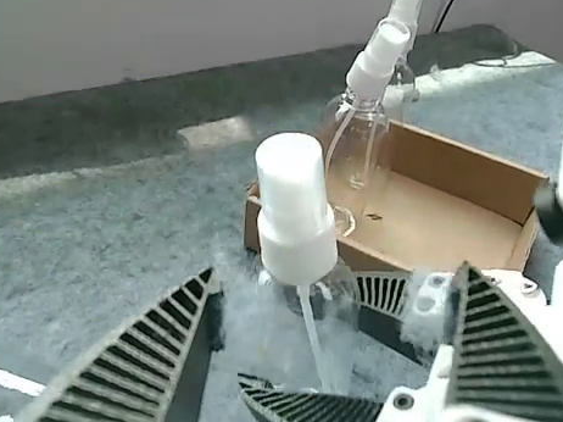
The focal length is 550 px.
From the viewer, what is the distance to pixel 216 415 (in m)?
0.26

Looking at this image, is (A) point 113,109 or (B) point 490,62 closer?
(A) point 113,109

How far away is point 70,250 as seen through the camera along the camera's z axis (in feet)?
1.09

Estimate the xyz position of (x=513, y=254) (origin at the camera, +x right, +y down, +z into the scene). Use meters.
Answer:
(0.153, 0.028, 0.372)

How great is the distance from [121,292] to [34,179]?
12.6 cm

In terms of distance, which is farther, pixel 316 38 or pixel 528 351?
pixel 316 38

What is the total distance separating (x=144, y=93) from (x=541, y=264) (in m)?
0.35

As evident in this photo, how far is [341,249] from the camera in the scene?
0.31m

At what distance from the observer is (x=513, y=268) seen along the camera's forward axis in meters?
0.34

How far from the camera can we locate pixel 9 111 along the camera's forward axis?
17.46 inches

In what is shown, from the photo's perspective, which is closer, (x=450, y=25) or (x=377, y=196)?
(x=377, y=196)

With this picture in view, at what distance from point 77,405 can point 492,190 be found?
369 mm

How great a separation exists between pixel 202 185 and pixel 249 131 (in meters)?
0.09

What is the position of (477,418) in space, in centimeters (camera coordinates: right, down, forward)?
(2.6, 2.7, 7.5)

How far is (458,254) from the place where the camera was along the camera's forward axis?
36.9 cm

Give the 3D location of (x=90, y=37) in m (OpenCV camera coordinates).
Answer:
(-0.165, -0.150, 0.463)

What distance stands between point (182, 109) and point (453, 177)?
0.767 feet

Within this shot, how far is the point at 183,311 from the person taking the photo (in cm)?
11.2

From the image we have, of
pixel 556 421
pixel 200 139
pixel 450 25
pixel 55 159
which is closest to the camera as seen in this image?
pixel 556 421

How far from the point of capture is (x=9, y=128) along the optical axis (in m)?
0.42

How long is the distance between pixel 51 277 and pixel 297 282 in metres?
0.21

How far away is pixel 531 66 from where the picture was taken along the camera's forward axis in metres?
0.64

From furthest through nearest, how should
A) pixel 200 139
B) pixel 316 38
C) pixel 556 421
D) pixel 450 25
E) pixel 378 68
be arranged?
pixel 450 25 → pixel 316 38 → pixel 200 139 → pixel 378 68 → pixel 556 421
